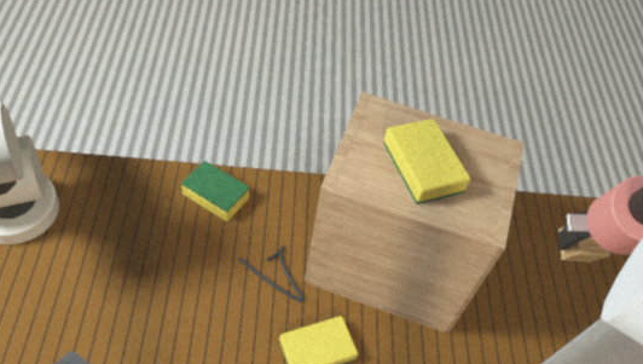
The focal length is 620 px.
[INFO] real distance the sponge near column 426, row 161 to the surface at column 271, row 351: 382mm.
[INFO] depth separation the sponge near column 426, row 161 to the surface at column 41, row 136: 1475mm.
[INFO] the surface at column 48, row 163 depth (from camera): 1130mm.
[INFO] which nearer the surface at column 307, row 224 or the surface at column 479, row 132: The surface at column 479, row 132.
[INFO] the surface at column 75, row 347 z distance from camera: 929mm.
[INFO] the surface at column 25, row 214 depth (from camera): 1020mm.
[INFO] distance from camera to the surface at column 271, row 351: 960mm.
